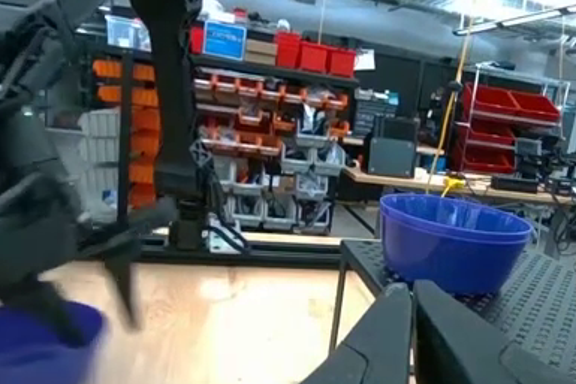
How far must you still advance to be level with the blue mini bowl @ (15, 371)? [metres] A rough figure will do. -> Around 0.19 m forward.
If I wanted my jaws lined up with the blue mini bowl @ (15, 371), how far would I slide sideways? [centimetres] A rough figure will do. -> About 26 cm to the left.
